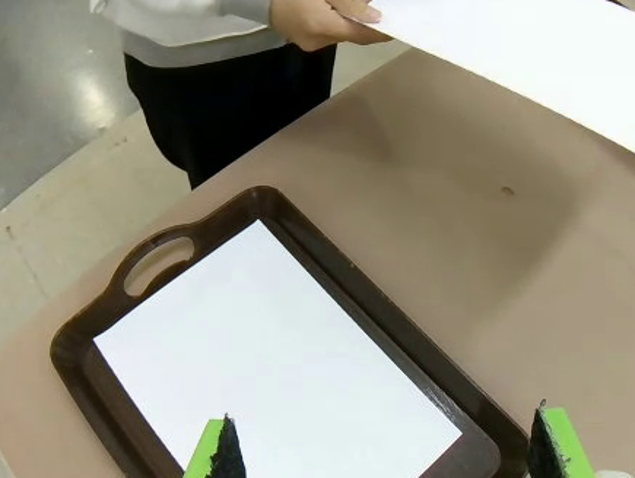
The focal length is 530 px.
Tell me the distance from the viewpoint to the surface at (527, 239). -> 55.3 cm
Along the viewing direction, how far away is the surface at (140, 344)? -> 48.8 cm
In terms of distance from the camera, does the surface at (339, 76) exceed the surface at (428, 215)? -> yes
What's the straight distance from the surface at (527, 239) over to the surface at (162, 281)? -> 39.3 cm
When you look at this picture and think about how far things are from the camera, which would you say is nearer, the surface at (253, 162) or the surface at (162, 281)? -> the surface at (162, 281)
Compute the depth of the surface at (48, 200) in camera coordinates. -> 163.6 cm
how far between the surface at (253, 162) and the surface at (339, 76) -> 134.6 cm
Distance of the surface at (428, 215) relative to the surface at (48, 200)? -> 149.2 cm
